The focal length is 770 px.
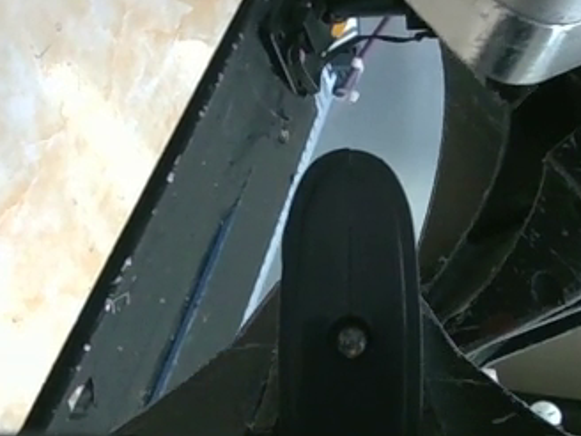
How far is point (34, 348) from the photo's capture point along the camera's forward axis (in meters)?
0.328

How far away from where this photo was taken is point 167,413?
0.090 metres

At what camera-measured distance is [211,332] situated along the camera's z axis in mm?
449

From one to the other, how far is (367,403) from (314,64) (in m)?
0.484

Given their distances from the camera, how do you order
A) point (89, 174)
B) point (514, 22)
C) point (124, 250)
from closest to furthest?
point (514, 22), point (89, 174), point (124, 250)

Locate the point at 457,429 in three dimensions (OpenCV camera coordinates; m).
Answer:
(0.019, 0.024, 0.085)

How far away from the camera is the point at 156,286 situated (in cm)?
40.3

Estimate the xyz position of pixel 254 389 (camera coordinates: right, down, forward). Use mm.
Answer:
(-4, 22, 98)

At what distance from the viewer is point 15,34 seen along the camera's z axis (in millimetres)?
306

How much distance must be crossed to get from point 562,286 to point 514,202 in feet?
0.063

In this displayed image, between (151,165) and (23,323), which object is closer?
(23,323)

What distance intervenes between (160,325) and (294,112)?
0.194 metres

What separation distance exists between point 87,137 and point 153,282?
88 mm

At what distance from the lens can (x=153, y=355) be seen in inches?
15.90

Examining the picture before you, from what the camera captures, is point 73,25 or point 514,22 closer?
point 514,22

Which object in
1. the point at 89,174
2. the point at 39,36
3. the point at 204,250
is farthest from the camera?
the point at 204,250

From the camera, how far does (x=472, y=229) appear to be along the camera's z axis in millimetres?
167

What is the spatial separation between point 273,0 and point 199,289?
196mm

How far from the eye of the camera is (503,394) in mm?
98

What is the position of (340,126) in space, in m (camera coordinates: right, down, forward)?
(0.042, -0.074, 0.620)

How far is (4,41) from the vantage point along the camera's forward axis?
0.302 metres

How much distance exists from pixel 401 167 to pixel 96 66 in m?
0.475
